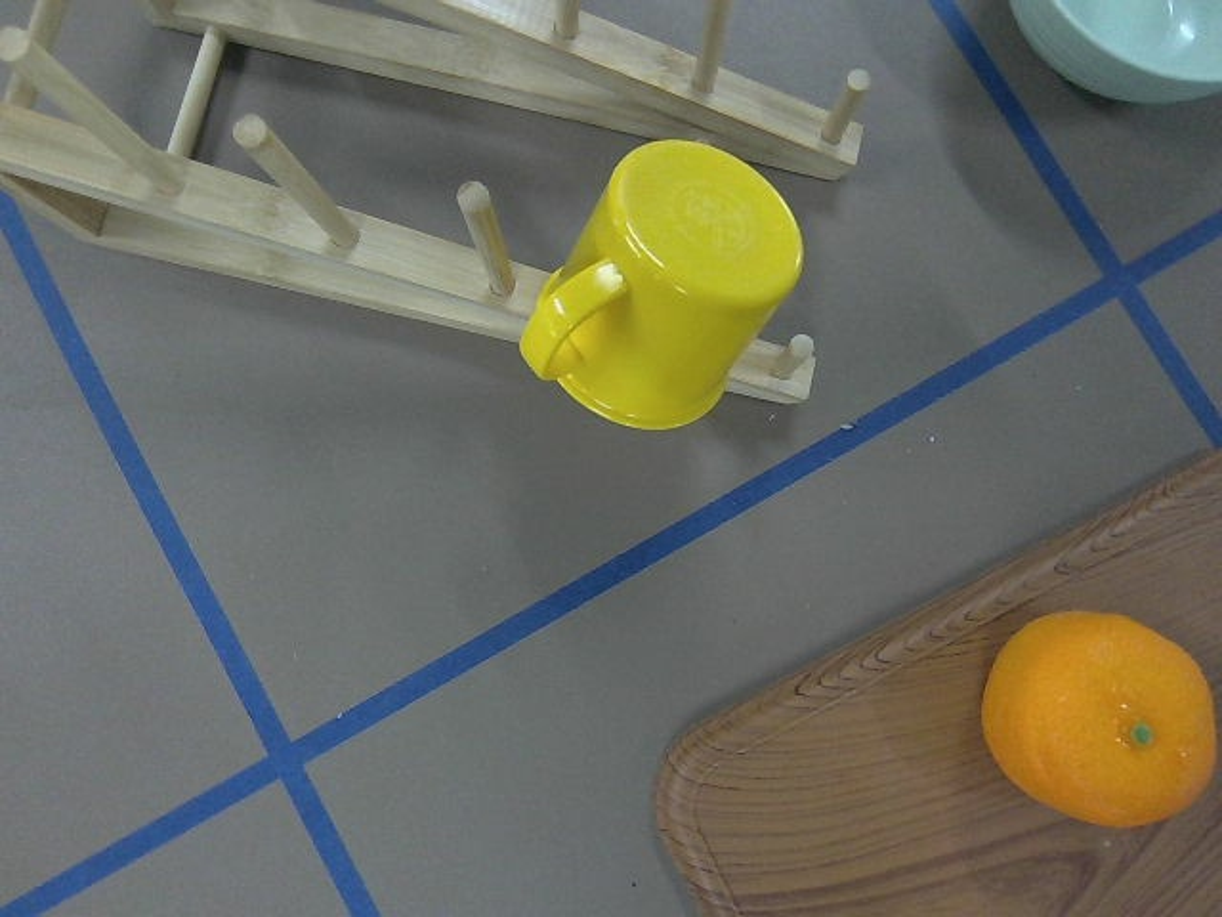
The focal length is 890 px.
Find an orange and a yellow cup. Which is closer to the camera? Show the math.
Orange: at (1096, 711), depth: about 29.4 cm
Yellow cup: at (684, 258), depth: about 26.1 cm
Comparison: 26.1 < 29.4
Closer: yellow cup
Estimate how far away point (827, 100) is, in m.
0.388
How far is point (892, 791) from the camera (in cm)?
34.1
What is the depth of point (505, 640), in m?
0.358
